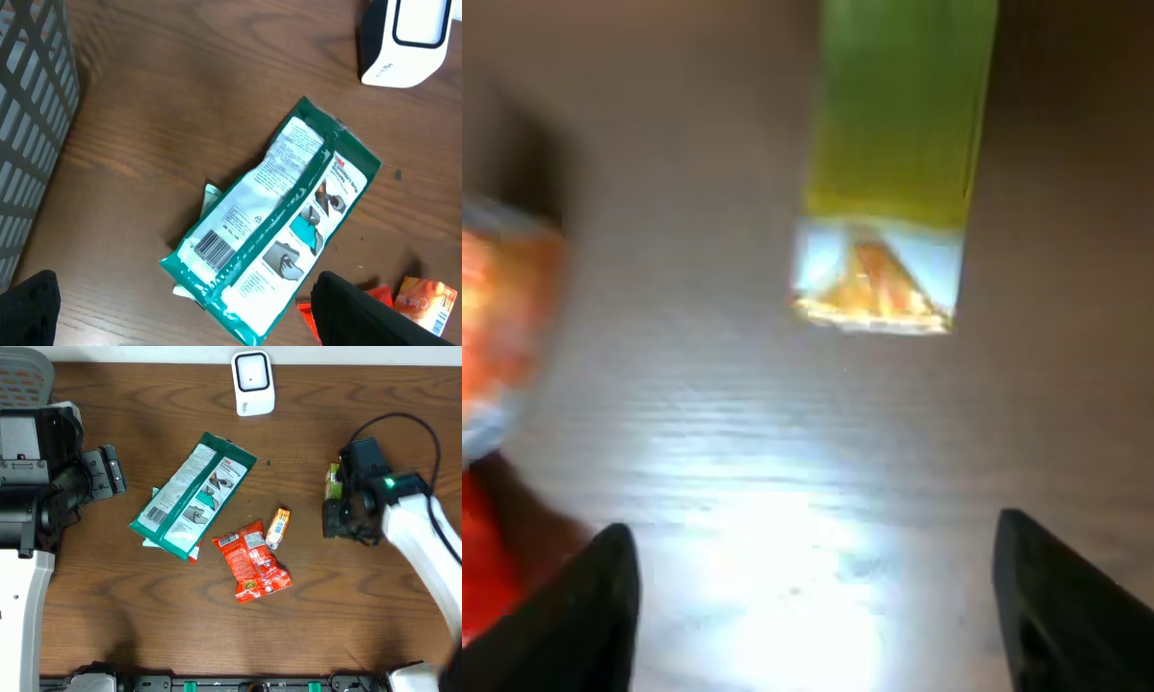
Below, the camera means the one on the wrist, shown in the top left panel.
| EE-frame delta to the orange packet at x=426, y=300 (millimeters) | 270 right, 206 down, 183 forward |
